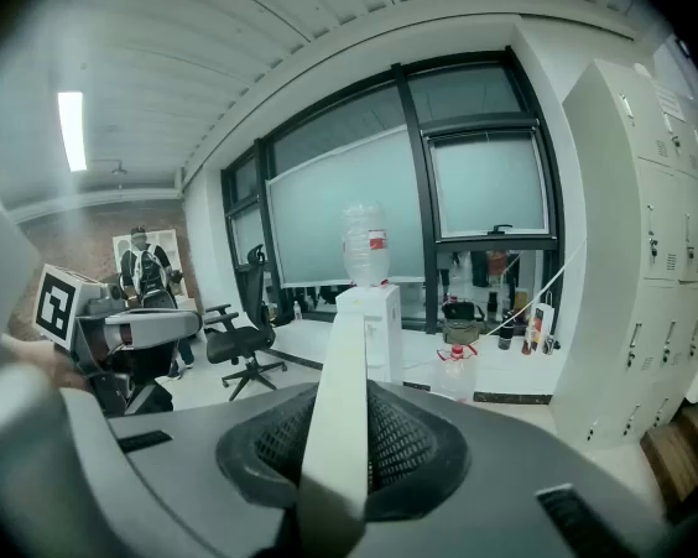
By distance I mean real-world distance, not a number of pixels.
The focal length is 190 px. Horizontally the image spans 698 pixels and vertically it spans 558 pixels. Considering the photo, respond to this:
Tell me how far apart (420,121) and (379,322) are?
1453mm

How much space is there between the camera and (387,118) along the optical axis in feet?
4.19

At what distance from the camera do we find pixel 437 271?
129.9 cm

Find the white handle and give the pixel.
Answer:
(343,442)

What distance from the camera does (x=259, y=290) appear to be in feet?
4.47

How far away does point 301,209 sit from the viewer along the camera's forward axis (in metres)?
1.83

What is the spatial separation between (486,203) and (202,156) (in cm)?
335.1

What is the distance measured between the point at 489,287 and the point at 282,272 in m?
2.10

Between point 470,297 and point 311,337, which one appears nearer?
point 470,297

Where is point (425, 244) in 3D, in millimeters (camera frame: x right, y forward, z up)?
(543, 1275, 251)

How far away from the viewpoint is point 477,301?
1.39 meters

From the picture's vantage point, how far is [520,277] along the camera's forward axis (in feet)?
3.84

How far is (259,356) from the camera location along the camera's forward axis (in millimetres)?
1981

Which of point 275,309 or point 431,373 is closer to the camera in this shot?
point 431,373

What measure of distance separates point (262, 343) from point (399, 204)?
1.55 metres

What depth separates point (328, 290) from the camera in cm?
189.8

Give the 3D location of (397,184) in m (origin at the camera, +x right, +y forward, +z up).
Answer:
(0.376, 1.341, 0.727)

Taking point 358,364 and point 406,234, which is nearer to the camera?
point 358,364
